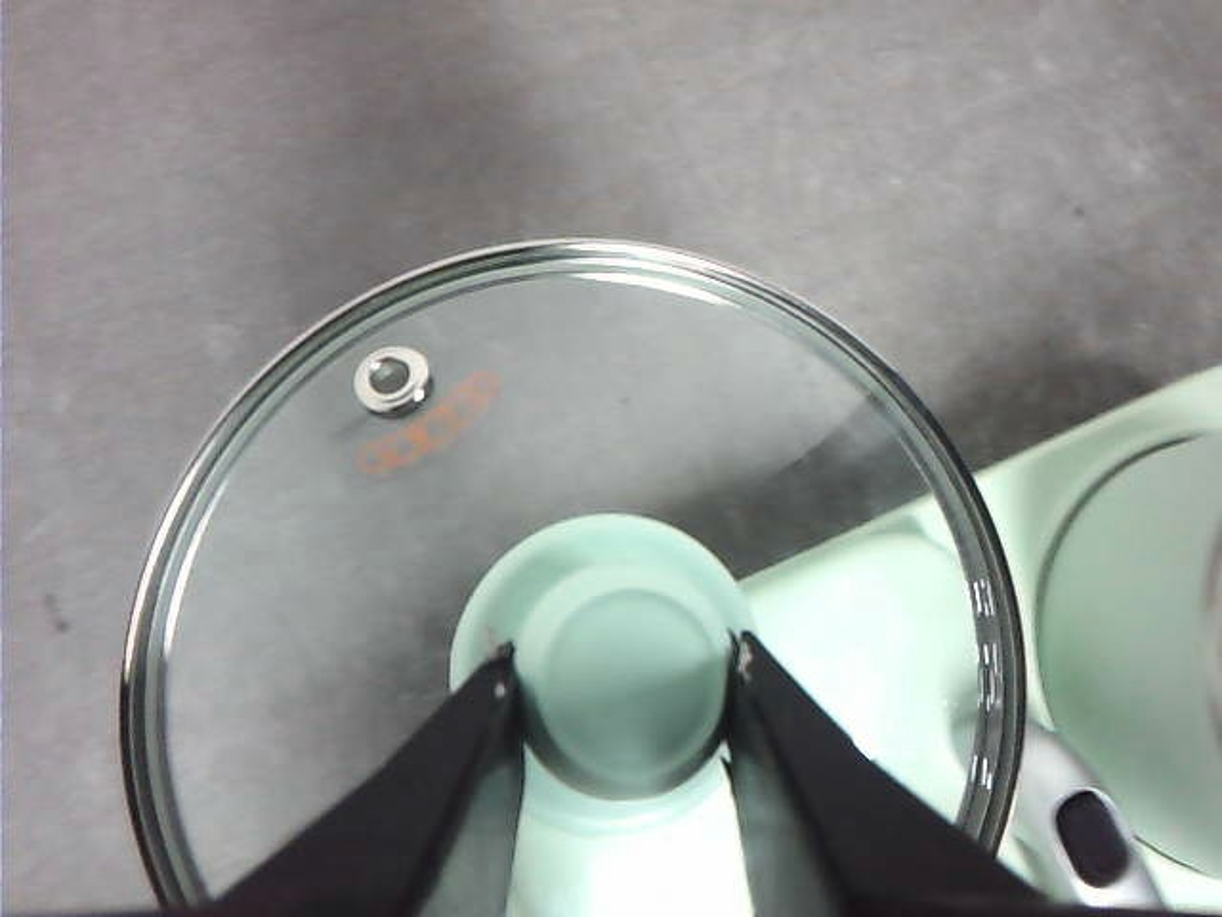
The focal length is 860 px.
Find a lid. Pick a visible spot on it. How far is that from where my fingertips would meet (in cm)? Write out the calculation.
Where the fingertips would meet: at (632, 667), depth ≈ 12.3 cm
Lid: at (749, 472), depth ≈ 35.8 cm
Ahead = object depth - fingertip depth = 35.8 - 12.3 = 23.5 cm
Right of the fingertips ≈ 5.0 cm
Down from the fingertips ≈ -2.4 cm
Straight-line distance = √(ahead² + right² + down²) = √(23.5² + 5.0² + (-2.4)²) = 24.1 cm
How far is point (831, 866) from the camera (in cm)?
7.6
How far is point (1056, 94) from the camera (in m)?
0.402
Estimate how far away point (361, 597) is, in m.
0.341
